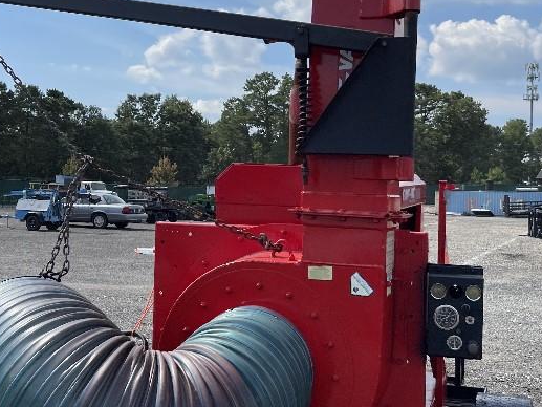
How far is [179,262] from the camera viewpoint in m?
3.80

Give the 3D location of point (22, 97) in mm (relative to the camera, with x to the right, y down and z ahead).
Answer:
(-1081, -465, 3352)

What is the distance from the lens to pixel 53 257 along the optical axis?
358 centimetres

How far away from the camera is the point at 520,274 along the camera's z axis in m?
17.4

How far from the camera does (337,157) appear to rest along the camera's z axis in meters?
3.23

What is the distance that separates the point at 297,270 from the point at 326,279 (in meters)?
0.13

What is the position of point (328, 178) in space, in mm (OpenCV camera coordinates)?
(244, -105, 3242)

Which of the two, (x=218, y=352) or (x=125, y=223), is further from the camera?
(x=125, y=223)

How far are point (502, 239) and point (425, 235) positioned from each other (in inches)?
1047

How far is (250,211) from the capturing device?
413 cm

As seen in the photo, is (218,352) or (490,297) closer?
(218,352)

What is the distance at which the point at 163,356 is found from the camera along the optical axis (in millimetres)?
2710

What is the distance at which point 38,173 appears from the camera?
2798 inches

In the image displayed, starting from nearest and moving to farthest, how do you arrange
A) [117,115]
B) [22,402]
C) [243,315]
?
[22,402]
[243,315]
[117,115]

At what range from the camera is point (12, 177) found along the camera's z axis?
233 ft

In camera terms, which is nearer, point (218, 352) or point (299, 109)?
point (218, 352)

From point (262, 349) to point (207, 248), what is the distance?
960 millimetres

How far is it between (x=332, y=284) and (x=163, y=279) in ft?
3.18

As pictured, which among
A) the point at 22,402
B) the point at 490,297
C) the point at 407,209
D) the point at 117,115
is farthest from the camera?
the point at 117,115

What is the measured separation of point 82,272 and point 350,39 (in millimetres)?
13635

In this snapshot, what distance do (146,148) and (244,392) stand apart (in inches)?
2774

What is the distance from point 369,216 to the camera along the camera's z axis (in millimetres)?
3163

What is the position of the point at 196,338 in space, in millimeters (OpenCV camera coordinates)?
(-281, 509, 2946)
